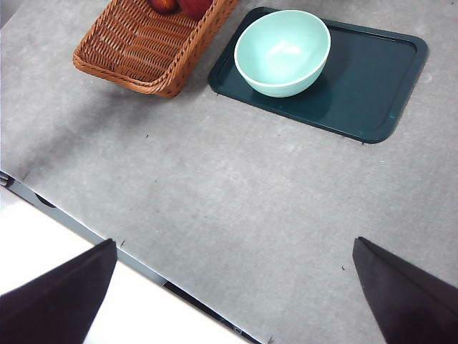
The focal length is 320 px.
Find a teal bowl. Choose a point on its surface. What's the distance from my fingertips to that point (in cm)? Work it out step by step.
Where the fingertips would meet: at (237, 248), depth ≈ 12.3 cm
Teal bowl: at (282, 50), depth ≈ 45.8 cm
Ahead = object depth − fingertip depth = 45.8 − 12.3 = 33.5 cm
Right of the fingertips ≈ 6.6 cm
Down from the fingertips ≈ -20.0 cm
Straight-line distance = √(ahead² + right² + down²) = √(33.5² + 6.6² + (-20.0)²) = 39.6 cm
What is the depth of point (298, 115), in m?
0.429
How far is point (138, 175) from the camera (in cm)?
46.2
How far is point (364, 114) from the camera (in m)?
0.404
